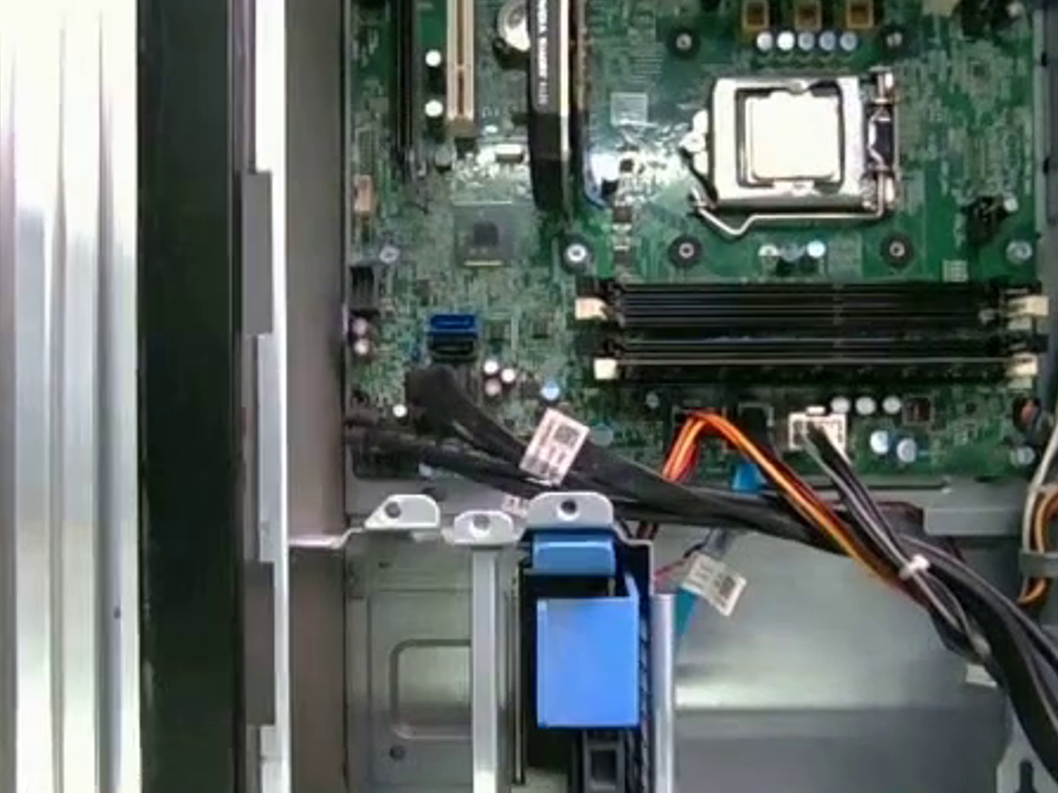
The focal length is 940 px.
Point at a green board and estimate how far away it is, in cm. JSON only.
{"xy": [962, 84], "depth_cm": 33.1}
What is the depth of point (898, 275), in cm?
33.1
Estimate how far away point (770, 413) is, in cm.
32.1
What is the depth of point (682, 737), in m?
0.350
